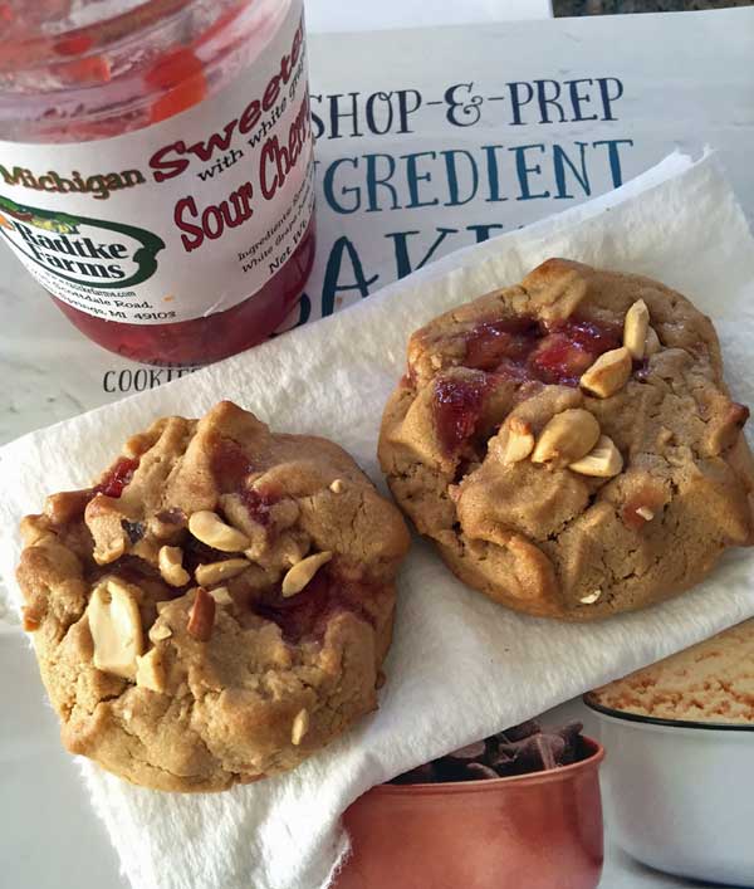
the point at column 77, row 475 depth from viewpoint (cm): 30
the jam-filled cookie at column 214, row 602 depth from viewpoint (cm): 27
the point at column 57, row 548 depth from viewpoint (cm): 28
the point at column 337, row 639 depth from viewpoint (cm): 27
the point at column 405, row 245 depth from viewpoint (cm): 35
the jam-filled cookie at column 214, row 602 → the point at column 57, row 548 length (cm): 3
